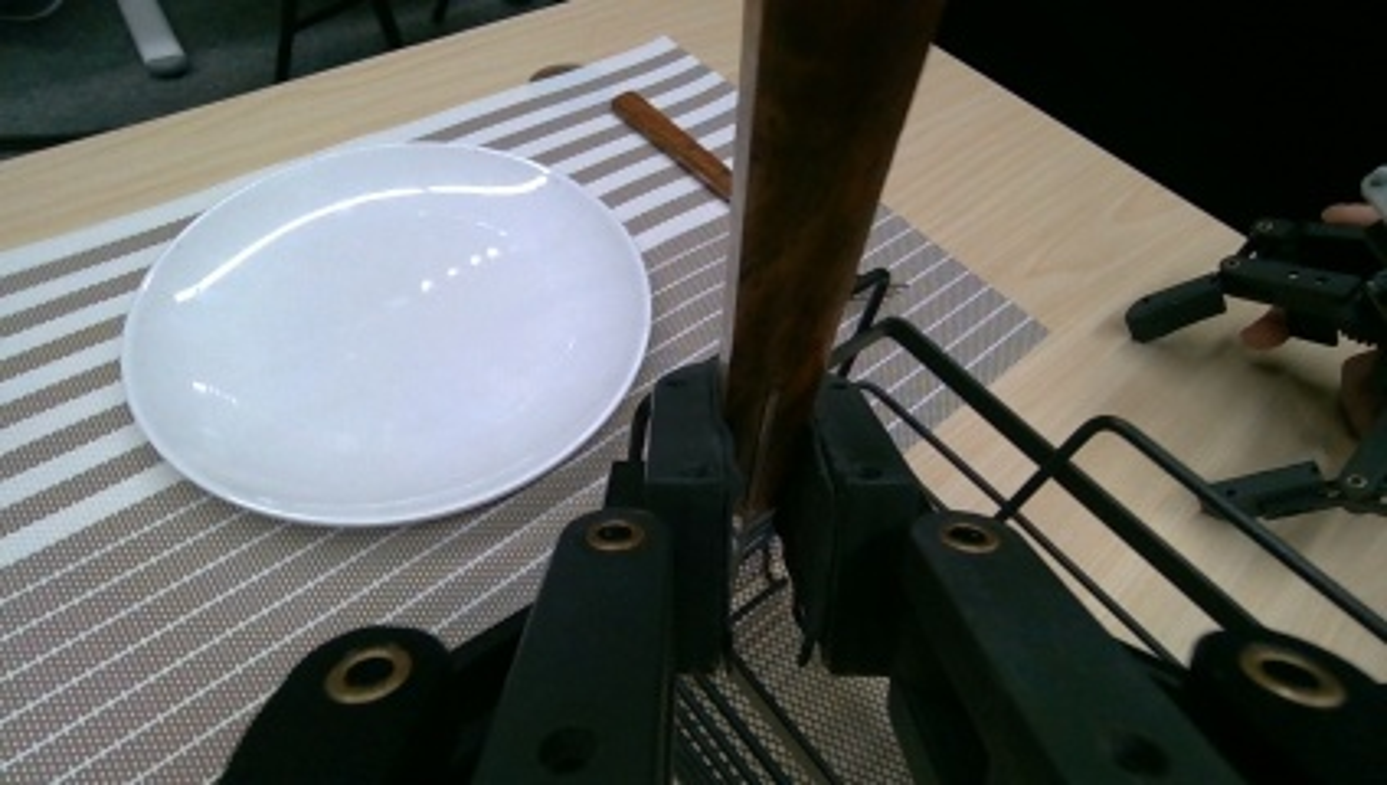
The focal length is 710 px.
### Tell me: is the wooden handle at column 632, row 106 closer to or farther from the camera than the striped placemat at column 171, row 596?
Farther.

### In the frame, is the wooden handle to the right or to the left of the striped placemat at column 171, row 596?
Right.

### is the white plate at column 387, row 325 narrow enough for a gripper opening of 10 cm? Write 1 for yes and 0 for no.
0

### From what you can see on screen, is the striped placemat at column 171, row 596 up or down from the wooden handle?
Down.

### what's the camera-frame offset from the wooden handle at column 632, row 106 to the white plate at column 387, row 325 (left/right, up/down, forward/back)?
9.4 cm left / 13.2 cm down / 10.0 cm back.

